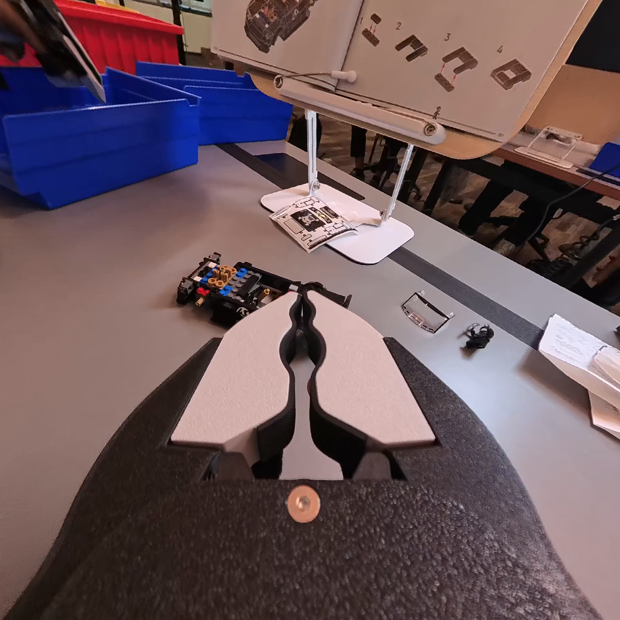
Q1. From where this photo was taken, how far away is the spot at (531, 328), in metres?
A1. 0.342 m

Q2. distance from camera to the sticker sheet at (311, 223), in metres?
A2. 0.402 m

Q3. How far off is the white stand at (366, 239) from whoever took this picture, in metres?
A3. 0.417 m

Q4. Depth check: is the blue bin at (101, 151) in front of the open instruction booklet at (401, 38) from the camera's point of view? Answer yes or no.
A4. no

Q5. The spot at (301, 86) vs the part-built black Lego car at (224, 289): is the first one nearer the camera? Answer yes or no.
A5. no

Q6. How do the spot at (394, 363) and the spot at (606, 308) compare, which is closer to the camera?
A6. the spot at (394, 363)

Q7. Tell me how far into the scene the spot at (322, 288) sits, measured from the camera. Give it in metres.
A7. 0.284 m

